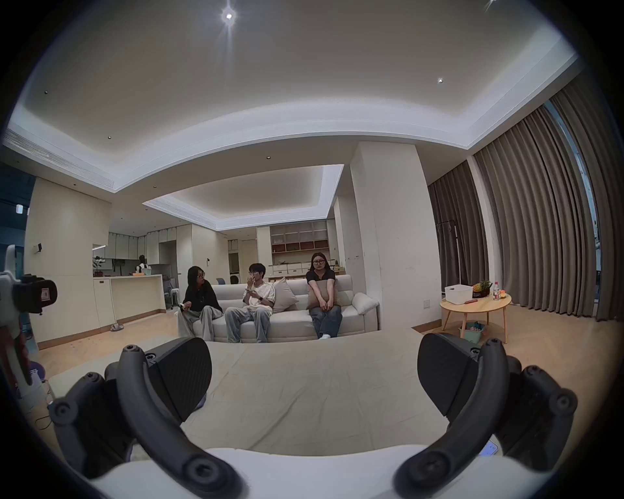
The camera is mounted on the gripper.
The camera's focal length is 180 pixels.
1. Camera-to-spot at (269, 213) range?
A) 9.53 metres
B) 5.78 metres
C) 3.51 metres
D) 15.70 metres
B)
2. Along the viewing direction, how far away is the spot at (272, 329)?
A) 1.92 metres
B) 0.21 metres
C) 0.91 metres
D) 0.43 metres
A)
3. What's the depth to the spot at (387, 262)?
A) 8.62 metres
B) 1.87 metres
C) 4.01 metres
B)
4. Looking at this photo, is the spot at (438, 115) farther from the camera than the spot at (233, 258)?
A) No
B) Yes
A)
5. Compute the depth of the spot at (204, 166) in camera coordinates.
A) 4.45 metres
B) 6.57 metres
C) 2.04 metres
D) 3.01 metres
C)
